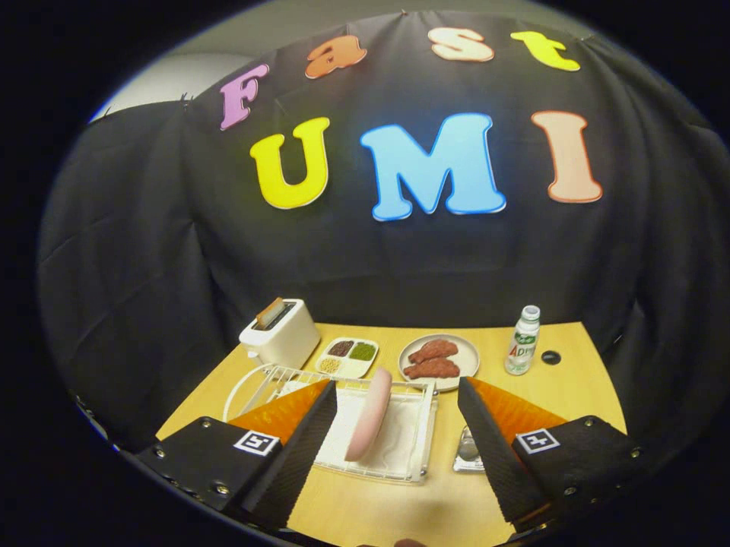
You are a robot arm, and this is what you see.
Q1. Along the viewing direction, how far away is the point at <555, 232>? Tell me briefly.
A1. It's about 50.2cm away.

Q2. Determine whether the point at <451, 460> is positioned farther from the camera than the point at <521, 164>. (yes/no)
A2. no

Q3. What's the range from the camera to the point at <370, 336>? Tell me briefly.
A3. Roughly 75.9cm from the viewpoint.

